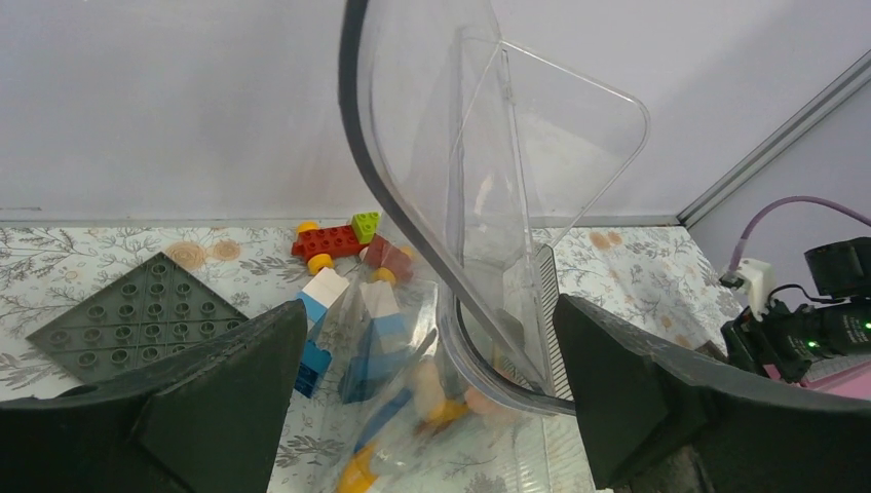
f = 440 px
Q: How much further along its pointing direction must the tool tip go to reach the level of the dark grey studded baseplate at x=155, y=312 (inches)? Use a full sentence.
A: Counting only the direction the gripper points, the dark grey studded baseplate at x=155, y=312 is ahead of the jaw tips by 5.5 in.
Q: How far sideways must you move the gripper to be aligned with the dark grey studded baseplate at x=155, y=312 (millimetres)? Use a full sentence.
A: To be in line with the dark grey studded baseplate at x=155, y=312, the fingertips should slide 265 mm left.
